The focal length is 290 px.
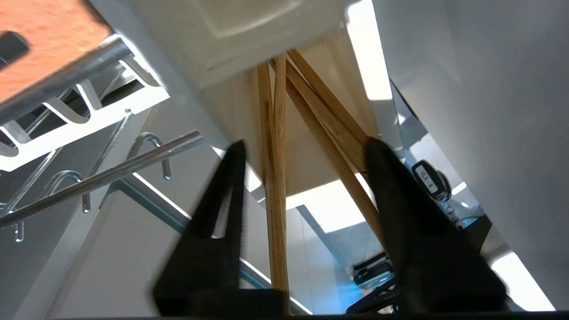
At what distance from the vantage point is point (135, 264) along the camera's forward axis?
340 millimetres

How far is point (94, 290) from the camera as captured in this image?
0.294 metres

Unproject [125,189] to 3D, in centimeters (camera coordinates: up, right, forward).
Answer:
(-3.3, -20.8, 37.7)

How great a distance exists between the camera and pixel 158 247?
1.234ft

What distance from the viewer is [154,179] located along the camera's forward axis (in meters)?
0.421

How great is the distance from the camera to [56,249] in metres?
0.288

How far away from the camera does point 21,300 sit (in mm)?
251

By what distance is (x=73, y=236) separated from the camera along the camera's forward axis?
0.304 m

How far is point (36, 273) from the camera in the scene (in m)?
0.270
